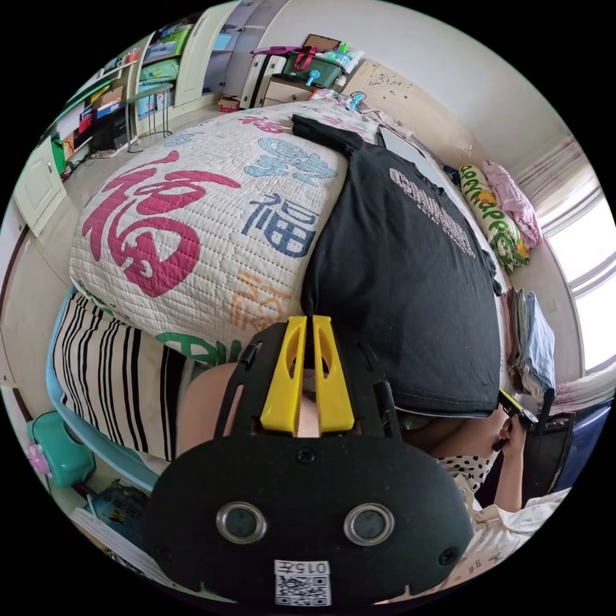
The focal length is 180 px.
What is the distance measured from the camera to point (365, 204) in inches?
12.21

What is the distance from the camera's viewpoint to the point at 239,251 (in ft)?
0.634

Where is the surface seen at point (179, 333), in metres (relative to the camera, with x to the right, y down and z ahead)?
(-0.205, 0.031, 0.235)

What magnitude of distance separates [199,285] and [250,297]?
0.065m

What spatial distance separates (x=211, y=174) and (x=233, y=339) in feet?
0.840

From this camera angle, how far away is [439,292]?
30.7cm

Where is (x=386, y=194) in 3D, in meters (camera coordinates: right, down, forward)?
(0.184, -0.289, 0.359)

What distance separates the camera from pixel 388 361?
21.2 centimetres

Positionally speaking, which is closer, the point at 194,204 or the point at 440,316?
the point at 194,204

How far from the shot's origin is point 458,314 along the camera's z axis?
31.8 cm

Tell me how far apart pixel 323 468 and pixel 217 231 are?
0.231m

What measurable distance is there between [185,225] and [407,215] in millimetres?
443

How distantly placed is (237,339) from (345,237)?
8.59 inches

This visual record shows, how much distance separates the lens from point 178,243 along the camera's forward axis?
16.8 cm

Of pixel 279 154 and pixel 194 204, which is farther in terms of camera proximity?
pixel 279 154

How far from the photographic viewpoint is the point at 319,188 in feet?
0.966

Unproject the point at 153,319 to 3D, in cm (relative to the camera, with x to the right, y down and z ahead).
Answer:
(-23.3, 1.0, 20.4)

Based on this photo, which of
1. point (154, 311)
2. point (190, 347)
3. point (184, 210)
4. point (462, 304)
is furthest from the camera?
point (462, 304)

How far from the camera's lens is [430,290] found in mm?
295

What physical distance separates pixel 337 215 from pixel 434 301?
232 mm

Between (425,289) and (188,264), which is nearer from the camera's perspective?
(188,264)

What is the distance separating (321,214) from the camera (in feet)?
0.857

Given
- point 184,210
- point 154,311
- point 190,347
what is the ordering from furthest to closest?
point 190,347, point 154,311, point 184,210
